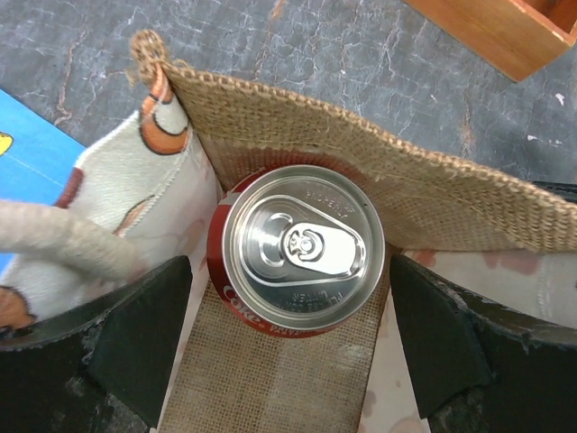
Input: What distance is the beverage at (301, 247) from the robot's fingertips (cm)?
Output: 3.6 centimetres
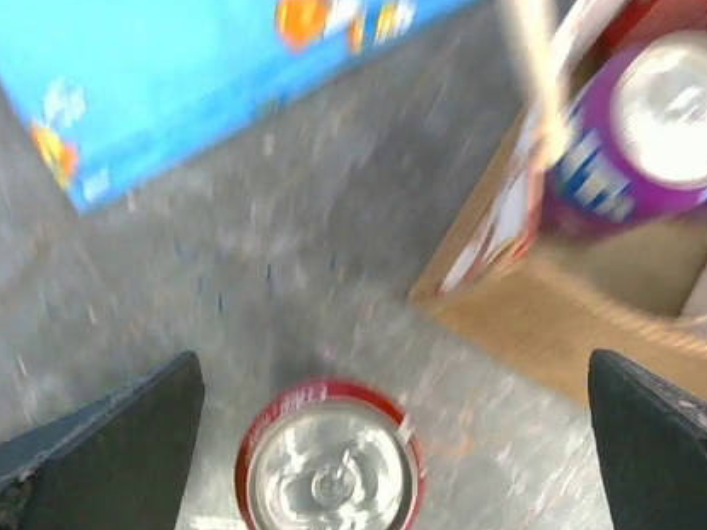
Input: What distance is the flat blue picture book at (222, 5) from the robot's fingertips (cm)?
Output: 25.4 centimetres
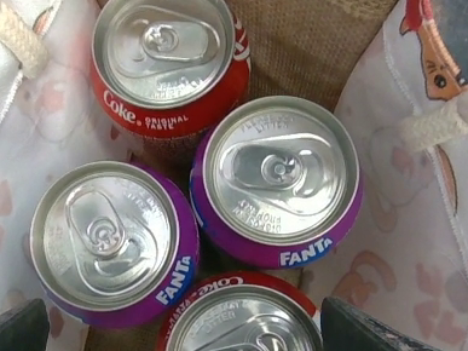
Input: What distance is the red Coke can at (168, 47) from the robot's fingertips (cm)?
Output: 9.7 centimetres
